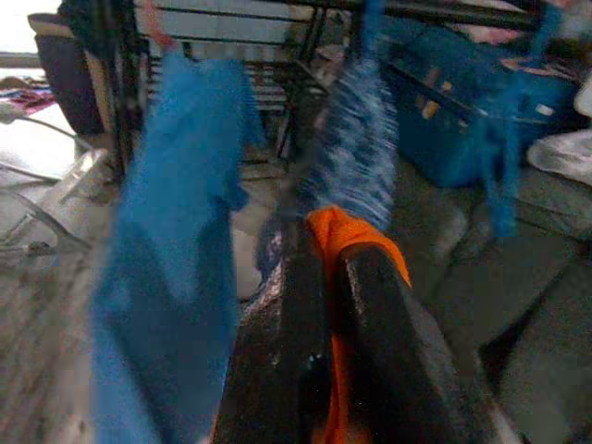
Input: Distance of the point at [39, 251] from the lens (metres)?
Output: 1.068 m
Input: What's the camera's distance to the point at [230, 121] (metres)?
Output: 0.416 m
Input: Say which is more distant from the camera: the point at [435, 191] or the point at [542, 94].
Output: The point at [435, 191]
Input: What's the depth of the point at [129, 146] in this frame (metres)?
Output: 0.798 m
